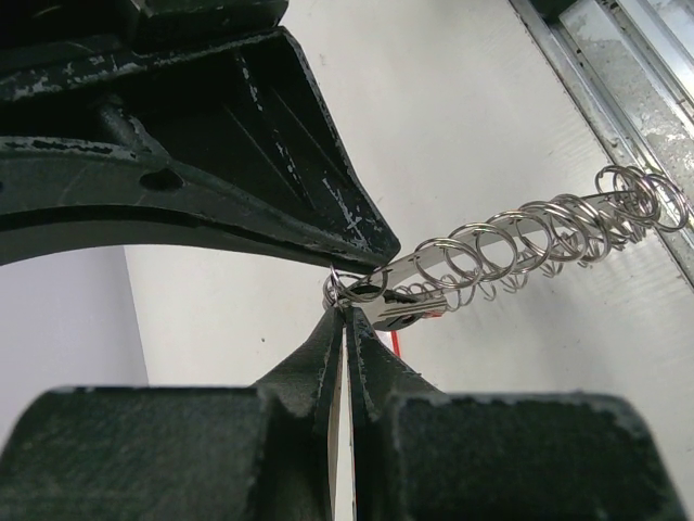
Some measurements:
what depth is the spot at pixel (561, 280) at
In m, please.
0.291 meters

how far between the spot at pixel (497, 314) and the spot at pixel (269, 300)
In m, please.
0.268 meters

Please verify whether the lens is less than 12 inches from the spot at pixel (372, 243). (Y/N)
Y

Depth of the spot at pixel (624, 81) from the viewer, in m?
0.272 meters

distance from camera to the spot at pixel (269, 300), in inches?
19.4 inches

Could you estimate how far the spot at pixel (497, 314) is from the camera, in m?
0.320 meters

